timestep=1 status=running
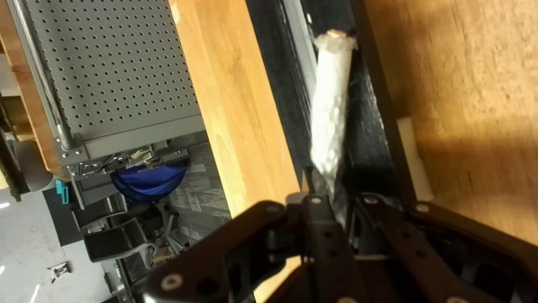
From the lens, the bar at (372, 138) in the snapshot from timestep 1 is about 0.15 m away.
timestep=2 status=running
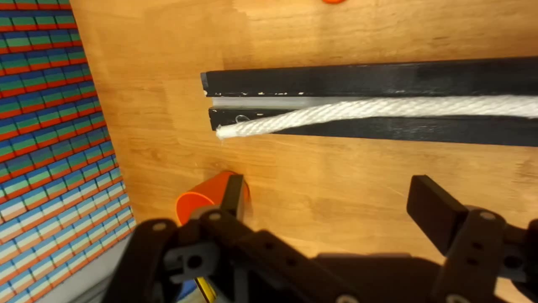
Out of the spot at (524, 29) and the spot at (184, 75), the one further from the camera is the spot at (184, 75).
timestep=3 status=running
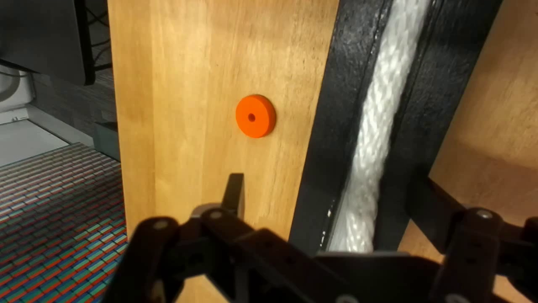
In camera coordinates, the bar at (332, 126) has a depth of 0.18 m.
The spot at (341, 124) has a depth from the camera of 0.18 m.
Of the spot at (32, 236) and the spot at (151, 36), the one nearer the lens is the spot at (151, 36).
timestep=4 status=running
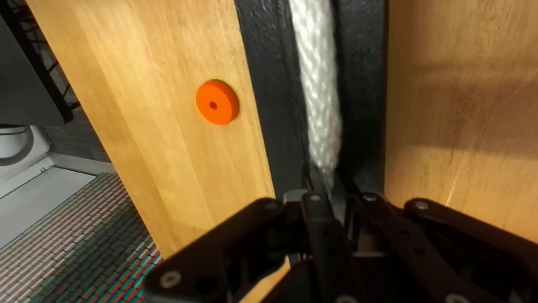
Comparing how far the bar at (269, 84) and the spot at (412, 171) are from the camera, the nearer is the bar at (269, 84).
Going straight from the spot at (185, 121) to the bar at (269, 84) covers 0.16 m.
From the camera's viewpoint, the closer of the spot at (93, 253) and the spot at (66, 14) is the spot at (66, 14).
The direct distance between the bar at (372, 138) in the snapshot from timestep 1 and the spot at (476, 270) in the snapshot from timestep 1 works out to 0.07 m.
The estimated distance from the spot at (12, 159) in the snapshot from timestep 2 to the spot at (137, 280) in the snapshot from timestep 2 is 0.80 m.
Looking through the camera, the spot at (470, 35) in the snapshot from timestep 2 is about 0.28 m away.
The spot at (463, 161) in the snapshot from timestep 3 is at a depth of 0.20 m.
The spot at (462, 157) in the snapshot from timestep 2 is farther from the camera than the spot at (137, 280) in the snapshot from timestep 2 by 0.24 m.
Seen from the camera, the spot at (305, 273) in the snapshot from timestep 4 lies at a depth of 0.09 m.
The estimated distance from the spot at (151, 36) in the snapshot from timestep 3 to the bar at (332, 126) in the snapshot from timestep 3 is 0.23 m.
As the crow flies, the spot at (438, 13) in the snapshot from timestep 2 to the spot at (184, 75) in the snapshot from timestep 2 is 0.31 m.
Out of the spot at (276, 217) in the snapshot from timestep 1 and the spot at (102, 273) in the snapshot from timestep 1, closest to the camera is the spot at (276, 217) in the snapshot from timestep 1.
